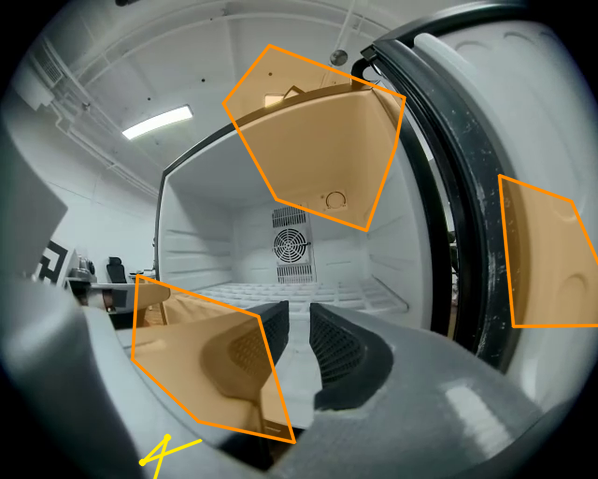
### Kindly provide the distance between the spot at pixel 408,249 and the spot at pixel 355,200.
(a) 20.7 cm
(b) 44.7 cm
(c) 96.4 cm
a

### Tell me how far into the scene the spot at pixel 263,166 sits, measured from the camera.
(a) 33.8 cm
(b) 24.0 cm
b

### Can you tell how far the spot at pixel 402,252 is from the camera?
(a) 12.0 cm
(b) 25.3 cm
a

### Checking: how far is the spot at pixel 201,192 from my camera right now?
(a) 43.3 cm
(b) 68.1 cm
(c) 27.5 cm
c

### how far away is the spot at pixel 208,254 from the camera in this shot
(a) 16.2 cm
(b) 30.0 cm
b

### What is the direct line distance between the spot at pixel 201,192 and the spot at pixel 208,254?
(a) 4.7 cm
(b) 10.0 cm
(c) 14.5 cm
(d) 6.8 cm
c

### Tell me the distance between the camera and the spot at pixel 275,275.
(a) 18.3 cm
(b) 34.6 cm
b

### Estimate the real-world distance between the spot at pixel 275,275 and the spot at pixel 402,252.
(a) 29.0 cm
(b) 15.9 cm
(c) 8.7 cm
a

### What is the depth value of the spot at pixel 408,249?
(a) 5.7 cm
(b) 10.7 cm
b

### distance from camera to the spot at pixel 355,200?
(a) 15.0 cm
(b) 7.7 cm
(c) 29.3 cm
c

